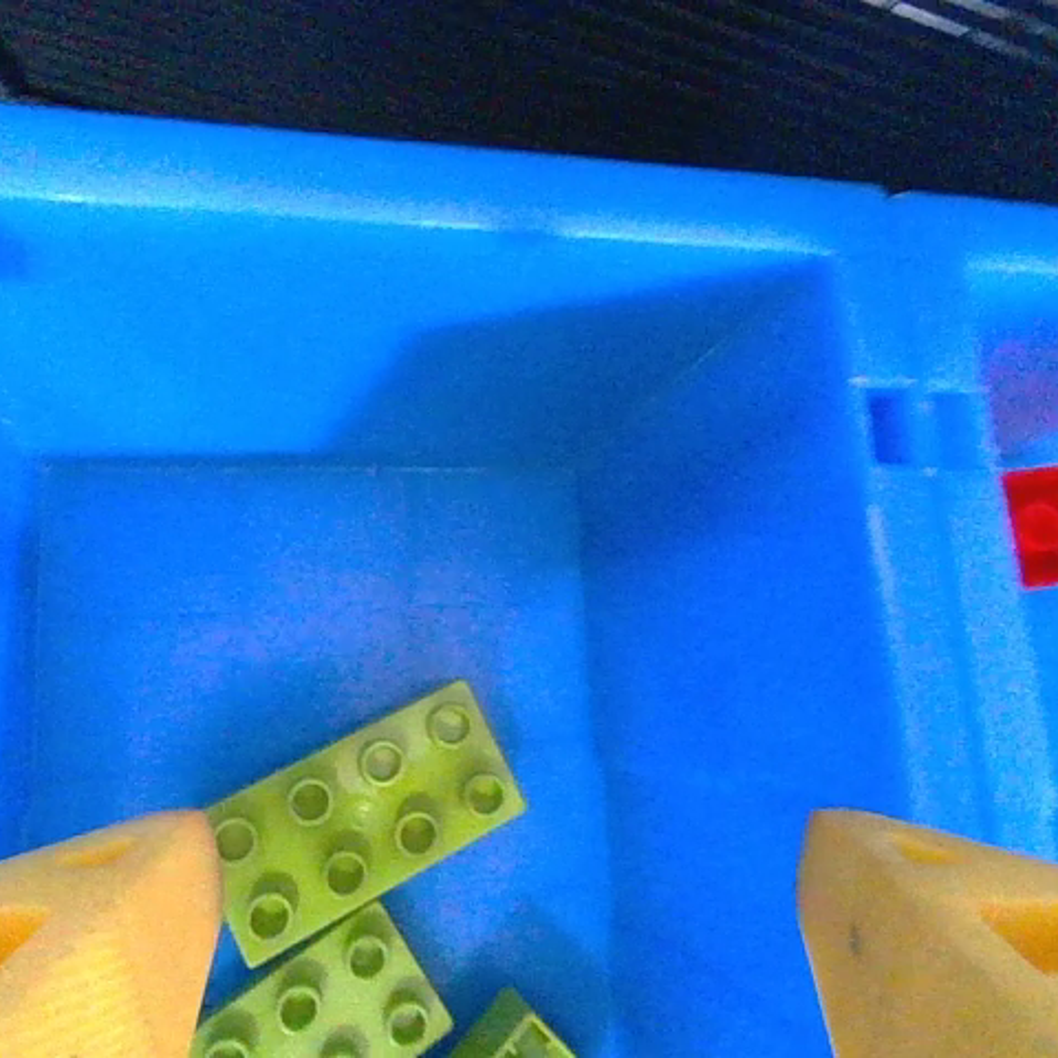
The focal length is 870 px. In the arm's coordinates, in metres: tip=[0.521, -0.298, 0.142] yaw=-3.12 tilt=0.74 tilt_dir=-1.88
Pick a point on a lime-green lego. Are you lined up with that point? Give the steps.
Lime-green lego: at (329, 832)
Spot straight below the gripper: (381, 805)
Error right in the picture ~ -0.010 m
Error up in the picture ~ -0.005 m
Picture right, in the arm's axes = (cos(yaw), sin(yaw)) = (cos(-3.12), sin(-3.12)) = (-1.000, -0.022)
Picture up, in the arm's axes = (-sin(yaw), cos(yaw)) = (0.022, -1.000)
Move = error right * picture right + error up * picture up = -0.010 * (-1.000, -0.022) + (-0.005) * (0.022, -1.000) = (0.010, 0.005) m
Goal = tip + move = (0.521, -0.298) + (0.010, 0.005) = (0.531, -0.293) m
Length of the move = sqrt(0.010**2 + 0.005**2) = 0.011 m
Lined up (within 0.02 m)? 0.011 < 0.02, so yes
